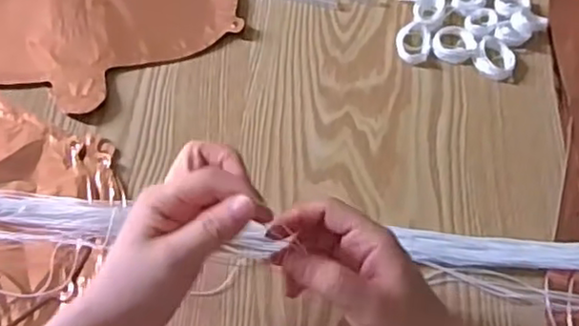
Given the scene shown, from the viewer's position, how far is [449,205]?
1.673ft

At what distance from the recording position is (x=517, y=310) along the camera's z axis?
0.473m

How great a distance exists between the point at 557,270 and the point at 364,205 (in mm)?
141

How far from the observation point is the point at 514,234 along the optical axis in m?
0.502

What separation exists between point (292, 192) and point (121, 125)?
0.145 m

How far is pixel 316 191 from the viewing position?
504 millimetres

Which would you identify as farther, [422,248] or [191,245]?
[422,248]

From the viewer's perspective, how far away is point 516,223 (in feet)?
1.659

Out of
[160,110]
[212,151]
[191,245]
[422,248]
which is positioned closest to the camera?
[191,245]

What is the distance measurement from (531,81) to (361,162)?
161 mm

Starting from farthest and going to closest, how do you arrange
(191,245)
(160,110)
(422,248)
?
1. (160,110)
2. (422,248)
3. (191,245)

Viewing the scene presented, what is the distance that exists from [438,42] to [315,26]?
102 mm

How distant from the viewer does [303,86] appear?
1.798 feet

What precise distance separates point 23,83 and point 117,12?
101mm

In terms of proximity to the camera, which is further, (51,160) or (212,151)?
(51,160)

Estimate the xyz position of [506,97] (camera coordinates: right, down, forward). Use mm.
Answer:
(171, -51, 560)

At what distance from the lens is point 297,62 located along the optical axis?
559 millimetres

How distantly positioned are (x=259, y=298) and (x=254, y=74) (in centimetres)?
18.8

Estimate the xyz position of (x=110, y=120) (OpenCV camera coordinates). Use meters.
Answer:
(-0.143, -0.033, 0.521)

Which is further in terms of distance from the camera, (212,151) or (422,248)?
(422,248)

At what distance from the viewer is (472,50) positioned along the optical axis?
572mm

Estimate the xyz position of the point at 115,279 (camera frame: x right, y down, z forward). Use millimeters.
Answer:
(-92, 62, 343)

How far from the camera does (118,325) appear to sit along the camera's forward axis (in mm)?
344
